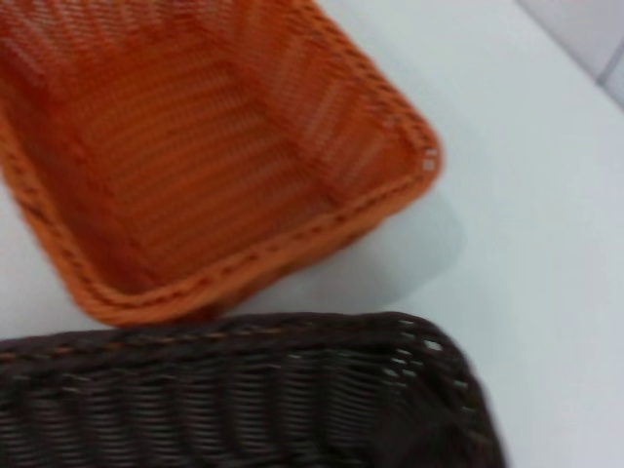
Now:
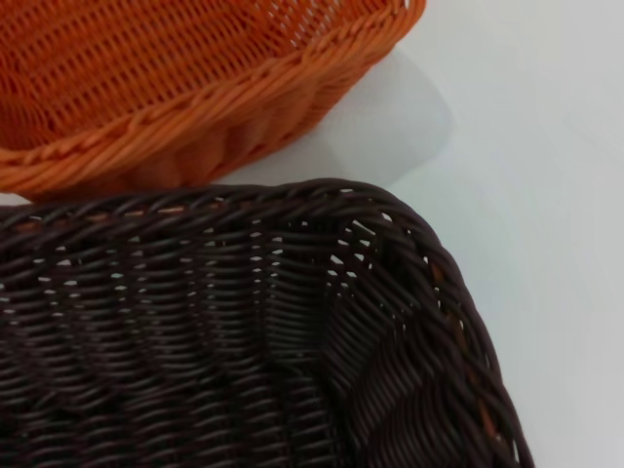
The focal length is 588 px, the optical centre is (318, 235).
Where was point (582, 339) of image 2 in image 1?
[576, 434]
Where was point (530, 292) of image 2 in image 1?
[532, 391]
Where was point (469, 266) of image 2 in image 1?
[480, 366]
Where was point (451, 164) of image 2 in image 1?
[465, 272]
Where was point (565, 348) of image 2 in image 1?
[562, 442]
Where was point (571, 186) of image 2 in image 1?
[569, 294]
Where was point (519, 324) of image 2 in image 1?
[522, 419]
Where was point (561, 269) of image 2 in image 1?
[559, 370]
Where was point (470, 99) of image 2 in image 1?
[481, 214]
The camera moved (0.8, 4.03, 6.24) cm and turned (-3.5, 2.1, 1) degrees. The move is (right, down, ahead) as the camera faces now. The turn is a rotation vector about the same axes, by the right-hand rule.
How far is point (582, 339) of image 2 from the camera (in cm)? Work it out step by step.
In image 1: (576, 434)
Lens distortion: small
Without the rotation = (576, 434) rotated by (3.5, -2.1, -1) degrees = (549, 388)
Shift in y = 388 − 339 = 49 px
Pixels from centre = 388 − 235 = 153 px
Depth = (focal length × move down − pixels from centre × move ahead) ÷ shift = (588 × 4.03 − 153 × 6.24) ÷ 49 = (2369.64 − 954.72) ÷ 49 = 1414.92 ÷ 49 = 28.9 cm
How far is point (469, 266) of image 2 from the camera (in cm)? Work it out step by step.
In image 1: (480, 366)
Lens distortion: small
Without the rotation = (480, 366) rotated by (3.5, -2.1, -1) degrees = (457, 325)
Shift in y = 325 − 266 = 59 px
Pixels from centre = 325 − 235 = 90 px
Depth = (focal length × move down − pixels from centre × move ahead) ÷ shift = (588 × 4.03 − 90 × 6.24) ÷ 59 = (2369.64 − 561.6) ÷ 59 = 1808.04 ÷ 59 = 30.6 cm
